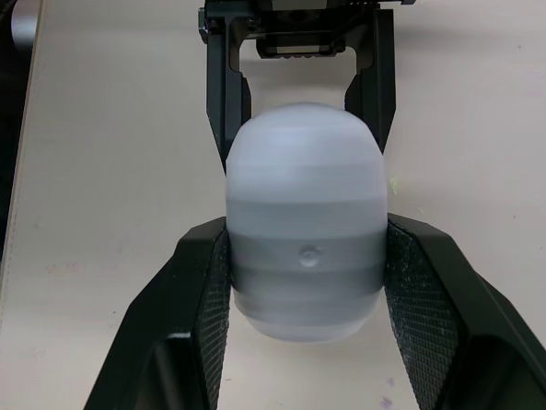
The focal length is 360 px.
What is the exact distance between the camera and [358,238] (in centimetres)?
8.4

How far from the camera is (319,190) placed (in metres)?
0.081

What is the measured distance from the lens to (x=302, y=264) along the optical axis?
0.083 metres

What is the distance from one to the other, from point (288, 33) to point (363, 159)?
9.6cm

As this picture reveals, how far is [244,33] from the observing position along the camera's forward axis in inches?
5.75

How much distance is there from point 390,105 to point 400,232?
7.3 centimetres

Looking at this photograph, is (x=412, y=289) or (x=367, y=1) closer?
(x=412, y=289)

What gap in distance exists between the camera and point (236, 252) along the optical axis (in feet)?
0.290

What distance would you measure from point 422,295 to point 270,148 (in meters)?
0.045

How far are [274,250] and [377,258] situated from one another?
2.6 centimetres

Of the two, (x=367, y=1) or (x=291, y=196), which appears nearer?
(x=291, y=196)

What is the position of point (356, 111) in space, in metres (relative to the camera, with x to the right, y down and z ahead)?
(0.034, -0.038, 0.145)

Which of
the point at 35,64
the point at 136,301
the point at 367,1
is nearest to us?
the point at 136,301

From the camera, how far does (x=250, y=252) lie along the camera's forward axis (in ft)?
0.282

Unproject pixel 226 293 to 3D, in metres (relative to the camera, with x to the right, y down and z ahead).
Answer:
(-0.011, 0.021, 0.085)

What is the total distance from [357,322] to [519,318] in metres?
0.037

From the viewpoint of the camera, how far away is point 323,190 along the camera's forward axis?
0.081 metres

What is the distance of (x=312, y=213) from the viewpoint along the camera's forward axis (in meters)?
0.081

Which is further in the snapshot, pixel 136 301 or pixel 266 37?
pixel 266 37

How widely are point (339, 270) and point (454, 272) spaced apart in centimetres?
2.6

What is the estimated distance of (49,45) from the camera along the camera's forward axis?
0.698ft

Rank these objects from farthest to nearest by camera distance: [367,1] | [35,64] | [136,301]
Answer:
[35,64] → [367,1] → [136,301]

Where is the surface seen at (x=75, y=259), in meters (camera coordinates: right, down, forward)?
(-0.115, 0.032, 0.207)
